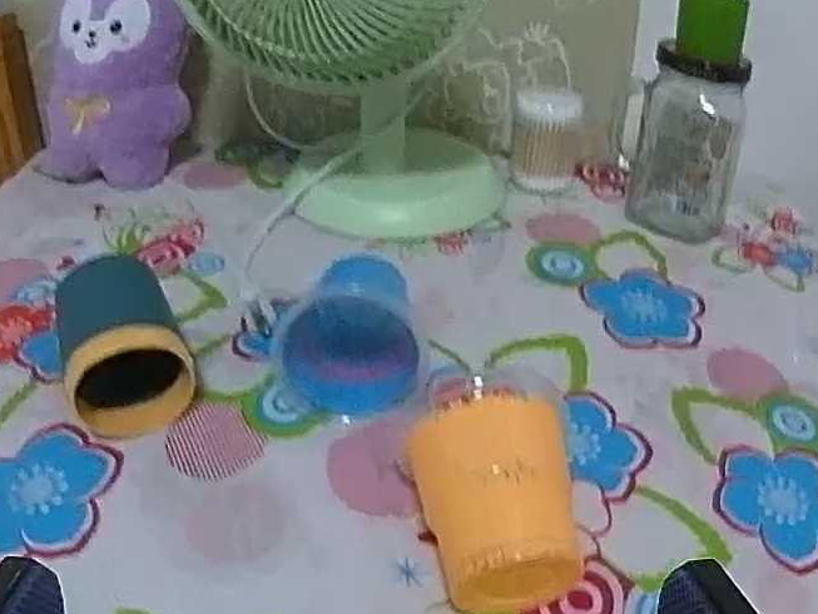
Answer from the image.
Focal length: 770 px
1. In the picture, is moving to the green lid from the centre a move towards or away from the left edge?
away from
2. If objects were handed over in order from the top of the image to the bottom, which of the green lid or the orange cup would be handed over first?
the green lid
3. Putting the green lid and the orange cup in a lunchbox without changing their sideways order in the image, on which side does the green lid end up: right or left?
right
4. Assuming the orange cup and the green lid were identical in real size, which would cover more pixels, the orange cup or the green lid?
the orange cup
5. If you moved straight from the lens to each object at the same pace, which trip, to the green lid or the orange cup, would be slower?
the green lid
